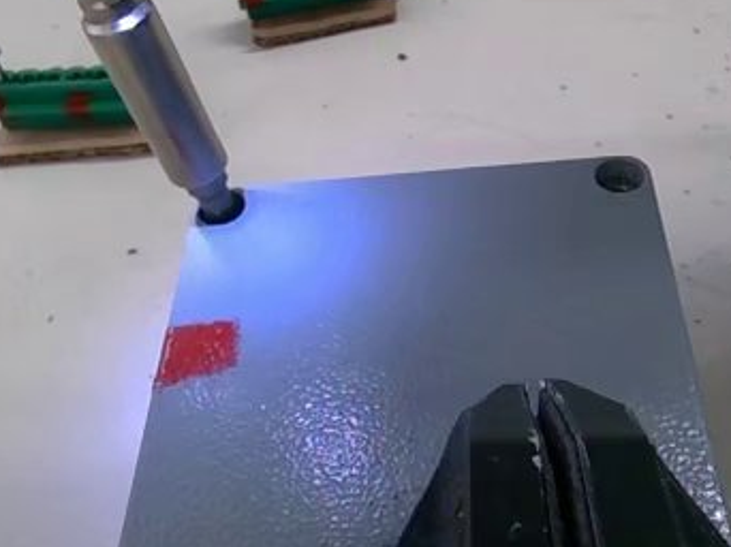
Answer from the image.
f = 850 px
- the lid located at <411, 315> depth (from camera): 0.118 meters
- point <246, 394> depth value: 0.112 meters
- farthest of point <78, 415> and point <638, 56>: Point <638, 56>
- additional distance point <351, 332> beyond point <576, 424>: 0.034 meters
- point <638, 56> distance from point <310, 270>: 0.152 meters
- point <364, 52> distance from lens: 0.254 meters
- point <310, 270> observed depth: 0.126 meters
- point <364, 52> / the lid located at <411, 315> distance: 0.153 meters
